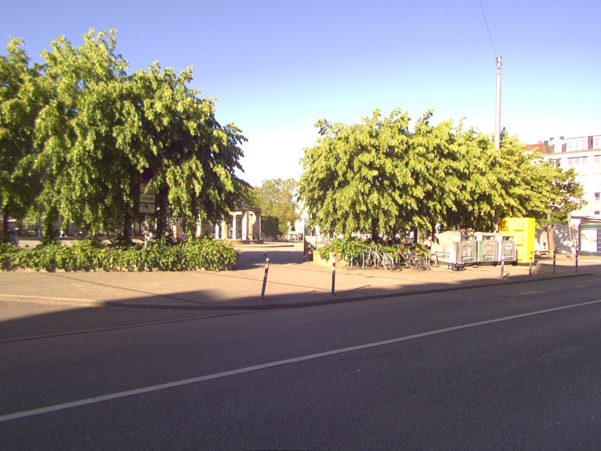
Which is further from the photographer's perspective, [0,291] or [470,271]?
[470,271]

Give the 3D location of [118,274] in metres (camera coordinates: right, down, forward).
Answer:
(-5.84, 1.50, 11.57)

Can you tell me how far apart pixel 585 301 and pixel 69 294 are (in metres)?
11.7

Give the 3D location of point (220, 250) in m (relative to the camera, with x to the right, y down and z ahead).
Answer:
(-3.07, 0.92, 14.04)

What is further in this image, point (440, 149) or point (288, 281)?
point (440, 149)

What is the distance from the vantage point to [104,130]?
1244 cm

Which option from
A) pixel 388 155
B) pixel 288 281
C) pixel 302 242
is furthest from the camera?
pixel 302 242

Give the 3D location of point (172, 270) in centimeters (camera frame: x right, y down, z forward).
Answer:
(-459, 154, 1302)

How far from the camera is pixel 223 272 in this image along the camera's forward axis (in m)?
12.9

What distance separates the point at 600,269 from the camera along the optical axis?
59.3 feet

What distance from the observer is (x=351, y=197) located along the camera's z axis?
52.8ft

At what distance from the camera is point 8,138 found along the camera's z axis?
11.4 metres

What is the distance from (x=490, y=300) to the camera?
890 centimetres

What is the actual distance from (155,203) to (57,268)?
3947 mm

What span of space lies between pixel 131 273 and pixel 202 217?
348 centimetres

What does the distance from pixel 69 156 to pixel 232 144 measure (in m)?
5.91

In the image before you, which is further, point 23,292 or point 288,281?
point 288,281

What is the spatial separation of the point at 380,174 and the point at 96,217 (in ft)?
37.4

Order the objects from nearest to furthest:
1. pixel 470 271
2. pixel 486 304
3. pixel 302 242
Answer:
pixel 486 304, pixel 470 271, pixel 302 242

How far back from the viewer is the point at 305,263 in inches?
650

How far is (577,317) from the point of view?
281 inches

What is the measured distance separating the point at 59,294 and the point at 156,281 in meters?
2.68

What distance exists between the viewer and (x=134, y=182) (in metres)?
15.2
